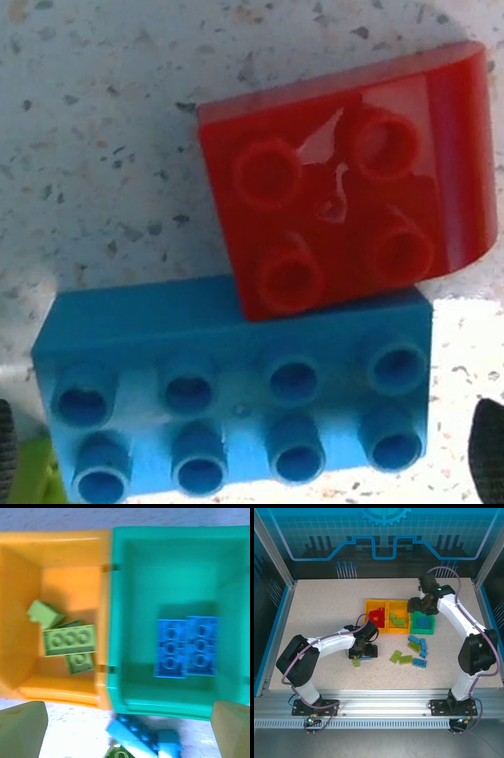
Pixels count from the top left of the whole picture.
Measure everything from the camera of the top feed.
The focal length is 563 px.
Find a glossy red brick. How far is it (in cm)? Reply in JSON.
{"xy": [352, 178], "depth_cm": 8.1}
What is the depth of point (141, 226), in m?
0.100
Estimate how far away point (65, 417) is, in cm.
8.7
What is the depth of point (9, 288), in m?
0.102
